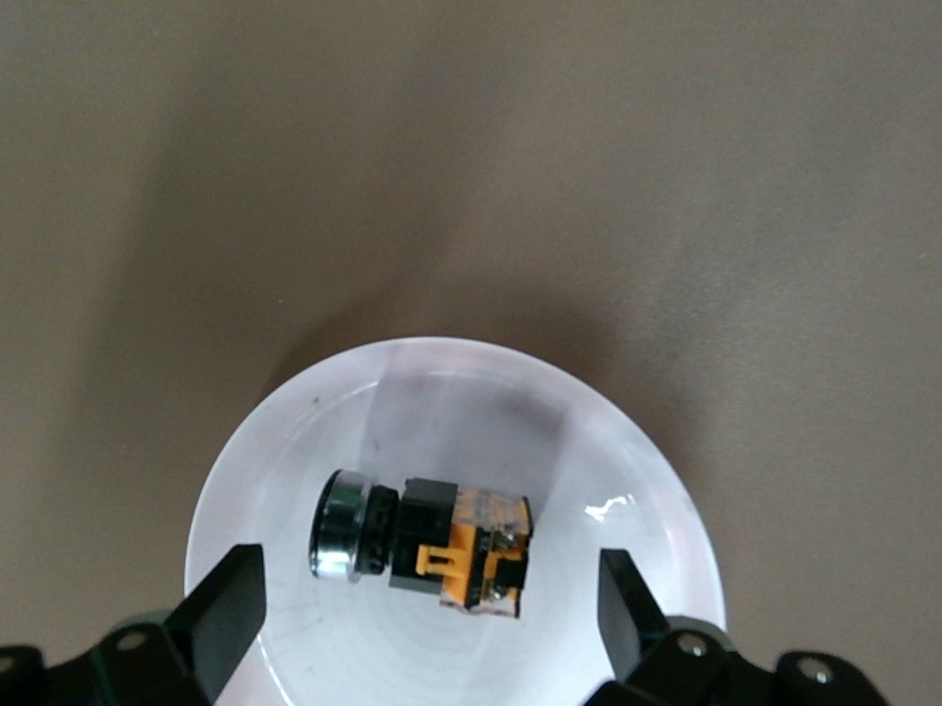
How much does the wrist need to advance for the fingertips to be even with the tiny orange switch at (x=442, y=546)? About 8 mm along the axis.
